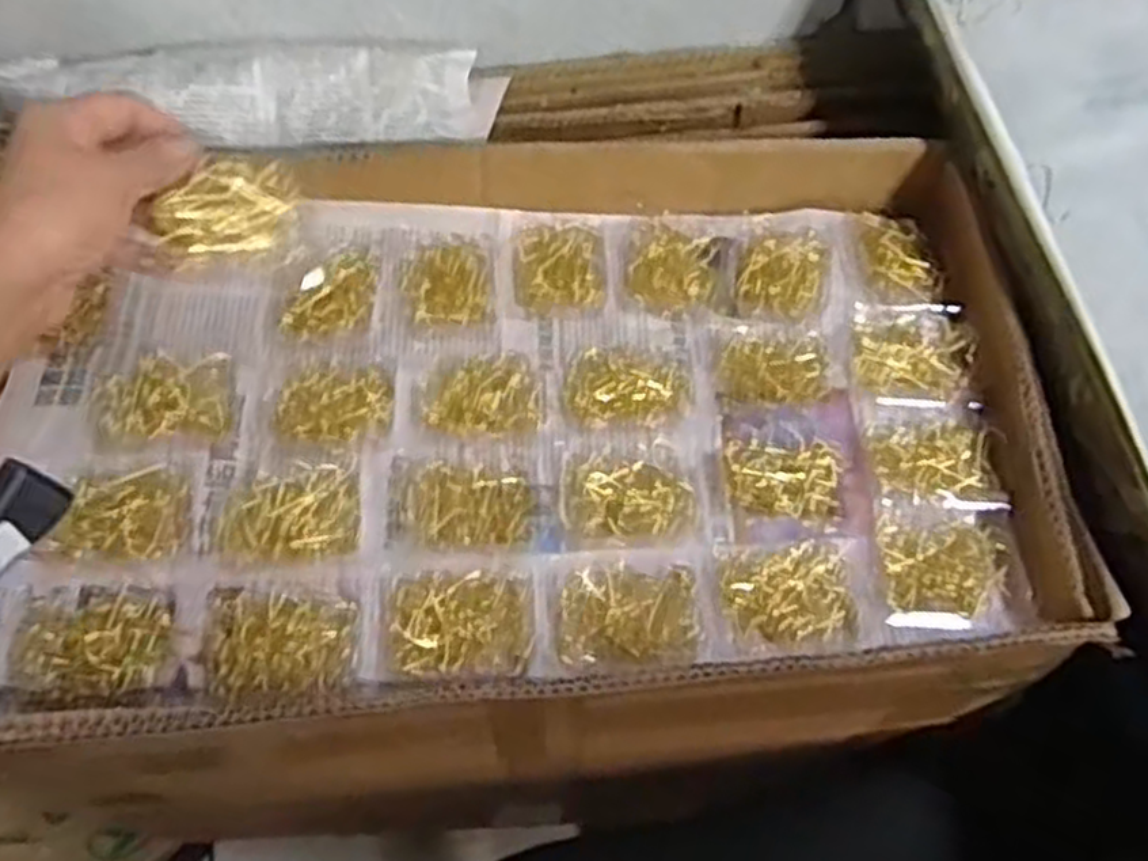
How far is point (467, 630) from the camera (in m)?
0.47
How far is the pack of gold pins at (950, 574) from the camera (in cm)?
50.6
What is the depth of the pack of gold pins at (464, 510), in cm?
51.4
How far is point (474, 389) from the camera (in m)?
0.55
